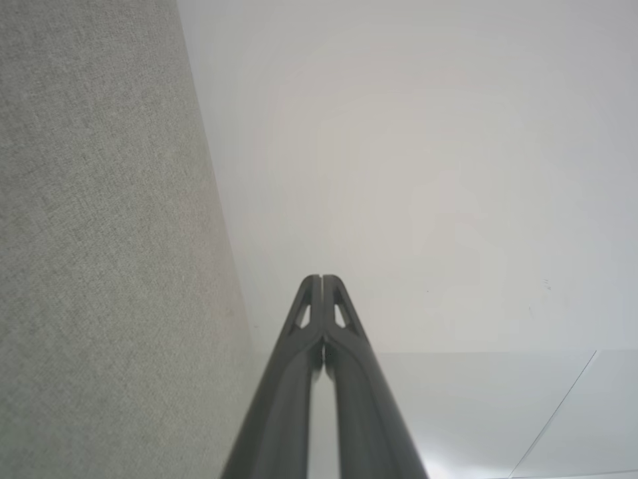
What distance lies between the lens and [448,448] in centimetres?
76.1

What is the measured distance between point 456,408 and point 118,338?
27.93 inches

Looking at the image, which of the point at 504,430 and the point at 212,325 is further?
the point at 504,430

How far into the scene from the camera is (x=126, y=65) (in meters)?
0.208

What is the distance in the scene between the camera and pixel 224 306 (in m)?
0.391

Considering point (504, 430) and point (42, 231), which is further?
point (504, 430)

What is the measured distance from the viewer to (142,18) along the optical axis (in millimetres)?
227

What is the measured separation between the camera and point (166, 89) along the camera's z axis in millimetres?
259

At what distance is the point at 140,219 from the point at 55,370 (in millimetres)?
101

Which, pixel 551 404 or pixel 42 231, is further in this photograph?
pixel 551 404

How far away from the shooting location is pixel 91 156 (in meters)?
0.177

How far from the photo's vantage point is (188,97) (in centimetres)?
30.7

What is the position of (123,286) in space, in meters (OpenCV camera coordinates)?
(-0.121, 0.029, 0.201)

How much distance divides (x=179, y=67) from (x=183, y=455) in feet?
1.127

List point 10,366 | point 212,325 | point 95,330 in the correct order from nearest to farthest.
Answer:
point 10,366 < point 95,330 < point 212,325

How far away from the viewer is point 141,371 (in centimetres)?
22.0

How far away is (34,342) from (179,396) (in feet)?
0.517

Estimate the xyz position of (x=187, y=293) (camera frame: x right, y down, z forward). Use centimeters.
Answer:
(-11.7, 4.8, 29.0)

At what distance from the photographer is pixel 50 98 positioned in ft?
0.495

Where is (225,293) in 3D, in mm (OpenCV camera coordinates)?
(-114, 65, 397)

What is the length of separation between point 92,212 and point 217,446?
305mm

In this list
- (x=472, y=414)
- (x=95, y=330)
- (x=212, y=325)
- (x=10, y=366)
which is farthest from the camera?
(x=472, y=414)
